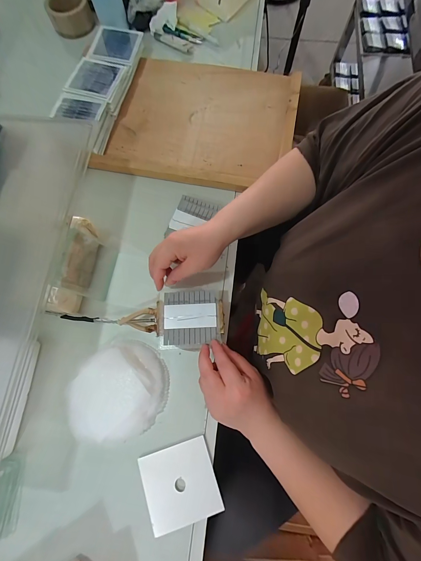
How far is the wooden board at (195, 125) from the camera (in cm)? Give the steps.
Edges: (120, 110), (293, 136)
Actual size ≈ 35.5 cm
Apparent size = √((293 - 120)² + (136 - 110)²) = 175 px
Focal length ≈ 260 px
Distance = focal length · actual size / apparent size = 260 · 35.5 / 175 = 52.7 cm
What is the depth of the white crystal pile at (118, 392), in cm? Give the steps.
Edges: (117, 341), (117, 442)
Actual size ≈ 14.9 cm
Apparent size = 442 - 341 = 101 px
Distance = focal length · actual size / apparent size = 260 · 14.9 / 101 = 38.4 cm
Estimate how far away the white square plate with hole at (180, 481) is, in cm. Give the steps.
Edges: (167, 447), (190, 525)
Actual size ≈ 11.2 cm
Apparent size = √((190 - 167)² + (525 - 447)²) = 81 px
Distance = focal length · actual size / apparent size = 260 · 11.2 / 81 = 36.0 cm
